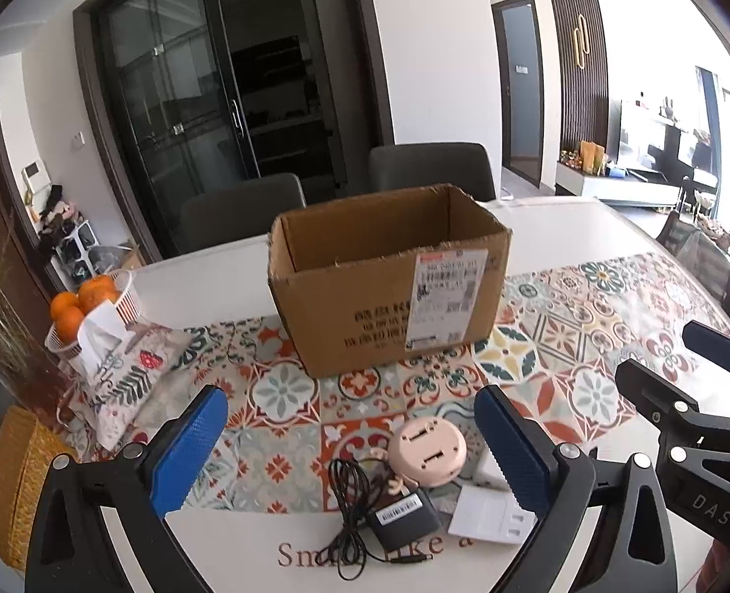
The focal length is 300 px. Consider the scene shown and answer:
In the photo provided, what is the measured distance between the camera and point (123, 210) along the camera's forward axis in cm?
129.3

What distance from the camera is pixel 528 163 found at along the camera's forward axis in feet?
10.490

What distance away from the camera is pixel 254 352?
0.395 m

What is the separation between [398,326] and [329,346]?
0.075m

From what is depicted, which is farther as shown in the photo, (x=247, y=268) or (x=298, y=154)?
(x=298, y=154)

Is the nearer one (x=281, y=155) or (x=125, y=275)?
(x=125, y=275)

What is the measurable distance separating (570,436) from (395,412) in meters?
0.199

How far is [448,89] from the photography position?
46.11 inches

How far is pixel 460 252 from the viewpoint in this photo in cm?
26.6

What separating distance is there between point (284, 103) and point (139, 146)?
0.985 metres

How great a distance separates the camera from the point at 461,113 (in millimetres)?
1254

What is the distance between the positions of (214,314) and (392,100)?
125.0cm

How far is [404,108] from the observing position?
1.224 meters

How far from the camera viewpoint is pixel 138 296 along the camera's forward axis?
0.533 m

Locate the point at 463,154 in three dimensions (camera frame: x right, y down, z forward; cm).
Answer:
(29.4, -41.7, 78.8)

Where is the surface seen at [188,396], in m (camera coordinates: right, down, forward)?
(-0.238, 0.135, 0.343)

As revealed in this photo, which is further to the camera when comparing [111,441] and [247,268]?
[247,268]
